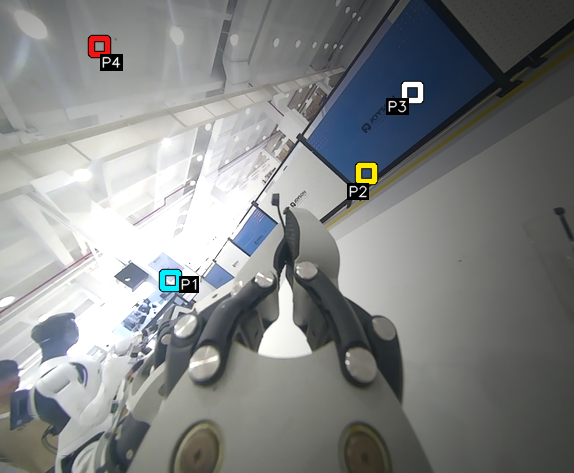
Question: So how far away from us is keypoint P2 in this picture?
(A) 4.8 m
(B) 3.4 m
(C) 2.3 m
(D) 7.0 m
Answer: (C)

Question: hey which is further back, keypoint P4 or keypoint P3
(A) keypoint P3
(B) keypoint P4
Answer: (B)

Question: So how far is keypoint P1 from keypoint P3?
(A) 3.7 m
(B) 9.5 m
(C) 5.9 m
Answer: (C)

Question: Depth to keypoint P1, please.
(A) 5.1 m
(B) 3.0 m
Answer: (A)

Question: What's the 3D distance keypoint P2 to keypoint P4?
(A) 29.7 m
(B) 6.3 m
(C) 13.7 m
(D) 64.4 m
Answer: (B)

